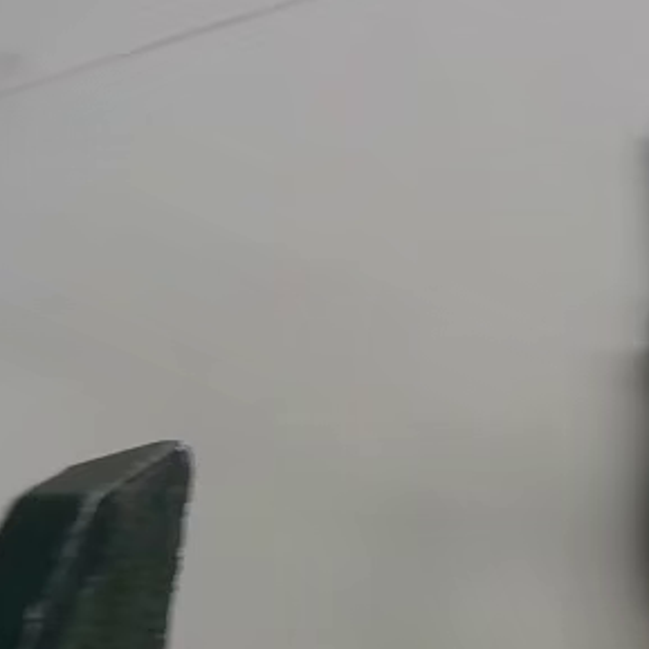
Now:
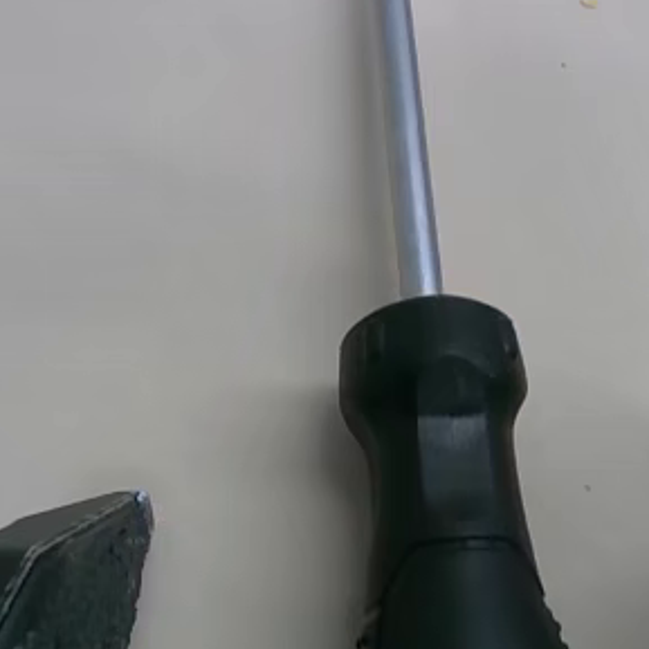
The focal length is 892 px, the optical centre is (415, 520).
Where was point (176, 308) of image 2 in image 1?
[561, 410]
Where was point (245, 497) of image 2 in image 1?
[604, 490]
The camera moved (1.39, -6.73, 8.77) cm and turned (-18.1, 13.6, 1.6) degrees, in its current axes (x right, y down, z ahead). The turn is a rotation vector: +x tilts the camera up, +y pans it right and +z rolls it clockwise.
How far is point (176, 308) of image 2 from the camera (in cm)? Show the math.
Match in image 1: (561, 410)
Lens distortion: small
Corrected for the turn = (561, 410) rotated by (18.1, -13.6, -1.6) degrees = (342, 102)
Parallax in y = 102 - 308 = -206 px
Pixels from centre = 102 - 520 = -418 px
Depth = (focal length · move down - pixels from centre · move ahead) / parallax = (892 · (-6.73) - (-418) · 8.77) / (-206) = (-6003.16 - (-3665.86)) / (-206) = -2337.3 / (-206) = 11.3 cm
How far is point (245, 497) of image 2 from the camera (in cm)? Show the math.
Match in image 1: (604, 490)
Lens distortion: small
Corrected for the turn = (604, 490) rotated by (18.1, -13.6, -1.6) degrees = (388, 195)
Parallax in y = 195 - 497 = -302 px
Pixels from centre = 195 - 520 = -325 px
Depth = (focal length · move down - pixels from centre · move ahead) / parallax = (892 · (-6.73) - (-325) · 8.77) / (-302) = (-6003.16 - (-2850.25)) / (-302) = -3152.91 / (-302) = 10.4 cm
